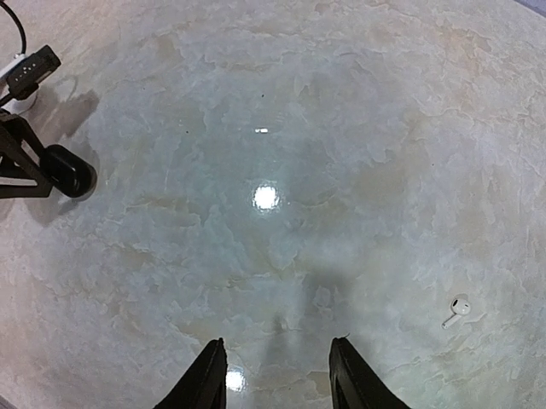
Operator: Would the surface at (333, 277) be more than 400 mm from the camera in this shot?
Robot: No.
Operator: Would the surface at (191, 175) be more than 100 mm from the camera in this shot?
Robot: Yes.
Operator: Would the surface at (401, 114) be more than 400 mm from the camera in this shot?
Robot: No.
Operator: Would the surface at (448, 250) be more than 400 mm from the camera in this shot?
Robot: No.
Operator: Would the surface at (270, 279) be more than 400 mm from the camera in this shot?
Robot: No.
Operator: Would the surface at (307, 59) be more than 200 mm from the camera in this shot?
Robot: Yes.
